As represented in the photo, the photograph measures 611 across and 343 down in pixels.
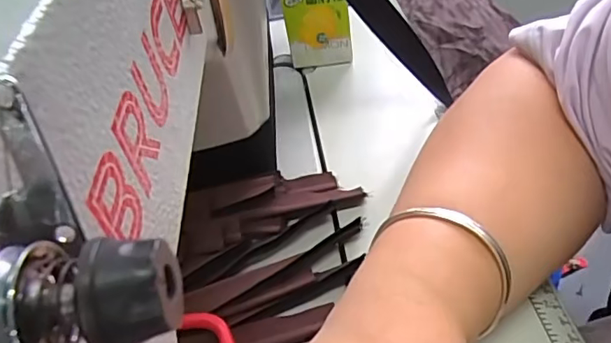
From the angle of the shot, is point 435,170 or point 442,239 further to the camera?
point 435,170

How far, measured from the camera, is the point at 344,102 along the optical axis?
0.43m

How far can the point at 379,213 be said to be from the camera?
334 mm

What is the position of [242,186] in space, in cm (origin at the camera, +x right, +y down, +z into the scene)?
(-4.0, 0.9, 34.8)

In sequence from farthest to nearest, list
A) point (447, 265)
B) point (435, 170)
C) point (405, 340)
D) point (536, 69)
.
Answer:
point (536, 69)
point (435, 170)
point (447, 265)
point (405, 340)

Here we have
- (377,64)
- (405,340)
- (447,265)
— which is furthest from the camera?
(377,64)

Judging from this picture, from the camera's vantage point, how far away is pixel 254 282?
311 mm

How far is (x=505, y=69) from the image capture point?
32.5 cm

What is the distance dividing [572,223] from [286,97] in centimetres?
24.8

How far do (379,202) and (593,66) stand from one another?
0.14m

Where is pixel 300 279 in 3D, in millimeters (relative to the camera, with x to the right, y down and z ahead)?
(-2, 61, 309)

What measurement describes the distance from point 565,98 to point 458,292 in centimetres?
13.1

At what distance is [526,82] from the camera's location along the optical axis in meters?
0.30

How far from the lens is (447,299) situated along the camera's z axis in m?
0.21

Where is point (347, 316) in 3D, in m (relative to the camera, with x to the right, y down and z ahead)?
(0.017, 0.058, 0.218)

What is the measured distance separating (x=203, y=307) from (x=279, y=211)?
7.6cm

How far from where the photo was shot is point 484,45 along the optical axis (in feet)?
2.49

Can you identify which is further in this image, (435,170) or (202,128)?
(202,128)

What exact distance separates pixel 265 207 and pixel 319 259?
0.169ft

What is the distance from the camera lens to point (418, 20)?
0.78m

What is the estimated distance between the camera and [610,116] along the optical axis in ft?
0.85

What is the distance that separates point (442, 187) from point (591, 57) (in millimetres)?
105

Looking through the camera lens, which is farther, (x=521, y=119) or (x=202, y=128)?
(x=202, y=128)
